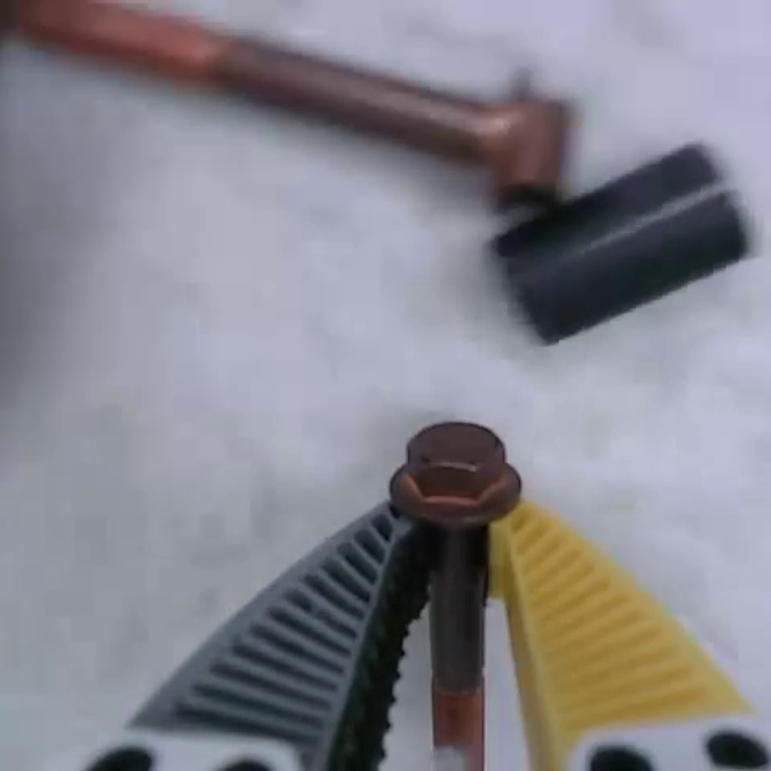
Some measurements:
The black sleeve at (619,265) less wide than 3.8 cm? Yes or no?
Yes.
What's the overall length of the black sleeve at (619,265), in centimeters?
Roughly 4 cm at its longest.
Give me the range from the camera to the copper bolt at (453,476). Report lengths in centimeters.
Somewhere near 12 cm.
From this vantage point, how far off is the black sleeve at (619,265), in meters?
Approximately 0.12 m.
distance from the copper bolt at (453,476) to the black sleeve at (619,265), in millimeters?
Around 44 mm, point to point.
